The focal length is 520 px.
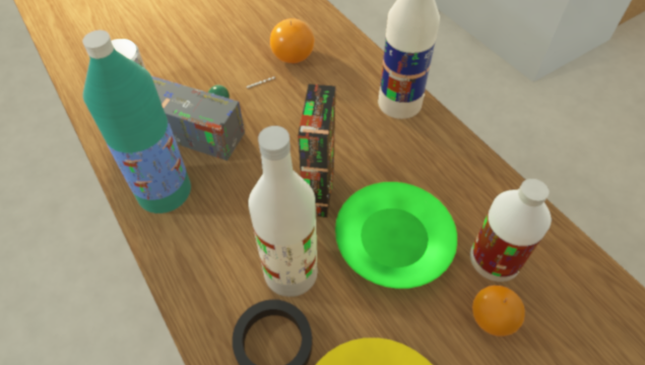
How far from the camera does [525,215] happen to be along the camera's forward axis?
632 mm

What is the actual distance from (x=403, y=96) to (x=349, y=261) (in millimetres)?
299

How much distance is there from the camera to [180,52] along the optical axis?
101.8cm

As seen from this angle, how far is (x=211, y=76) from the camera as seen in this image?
0.98 m

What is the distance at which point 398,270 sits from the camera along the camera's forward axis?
2.452 feet

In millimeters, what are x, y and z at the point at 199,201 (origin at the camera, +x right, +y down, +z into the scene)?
(-194, 30, 821)

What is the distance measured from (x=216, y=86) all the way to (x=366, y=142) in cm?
27.9

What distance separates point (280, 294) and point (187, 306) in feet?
0.43

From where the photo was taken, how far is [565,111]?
6.951ft

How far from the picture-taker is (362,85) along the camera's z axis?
0.96m

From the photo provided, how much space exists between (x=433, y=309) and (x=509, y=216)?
0.17 meters

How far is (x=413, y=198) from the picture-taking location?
0.81 m

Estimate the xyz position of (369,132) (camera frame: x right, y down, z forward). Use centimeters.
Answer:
(7.9, -8.5, 89.8)

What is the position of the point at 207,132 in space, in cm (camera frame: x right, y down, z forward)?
(-18.2, -7.9, 81.7)

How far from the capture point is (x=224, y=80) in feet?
3.19

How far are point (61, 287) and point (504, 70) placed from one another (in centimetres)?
190.4

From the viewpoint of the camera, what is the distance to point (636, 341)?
70.1cm

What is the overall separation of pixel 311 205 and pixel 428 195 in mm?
273
